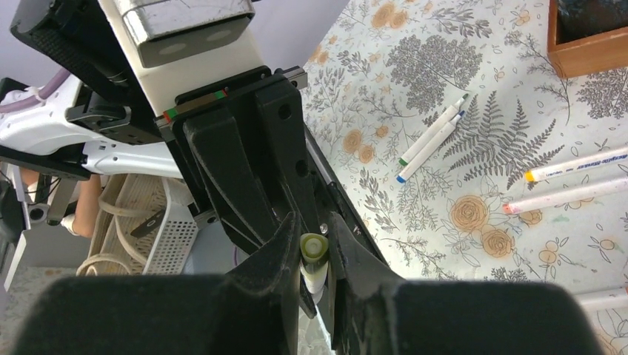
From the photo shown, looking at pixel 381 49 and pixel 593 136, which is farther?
pixel 381 49

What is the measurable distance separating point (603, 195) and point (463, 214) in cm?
11.6

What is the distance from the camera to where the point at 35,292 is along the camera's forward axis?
168.5cm

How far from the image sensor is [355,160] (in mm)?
486

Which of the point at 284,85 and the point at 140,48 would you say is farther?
the point at 284,85

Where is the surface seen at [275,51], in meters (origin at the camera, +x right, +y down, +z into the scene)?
(-0.089, -0.277, 0.680)

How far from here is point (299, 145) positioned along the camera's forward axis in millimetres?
166

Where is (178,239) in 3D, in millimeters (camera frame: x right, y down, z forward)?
(-337, 140, 776)

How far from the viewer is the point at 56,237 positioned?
1.676m

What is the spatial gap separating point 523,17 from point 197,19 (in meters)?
0.388

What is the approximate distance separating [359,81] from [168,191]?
520mm

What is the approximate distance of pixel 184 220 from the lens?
76.8 cm

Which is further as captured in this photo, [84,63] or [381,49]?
[381,49]

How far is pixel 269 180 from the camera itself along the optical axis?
0.174 metres

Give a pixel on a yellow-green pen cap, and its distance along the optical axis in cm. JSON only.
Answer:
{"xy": [314, 245], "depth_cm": 12.5}

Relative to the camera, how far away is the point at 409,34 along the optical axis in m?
0.472

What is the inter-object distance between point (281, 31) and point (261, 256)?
2.148ft

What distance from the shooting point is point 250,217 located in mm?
164
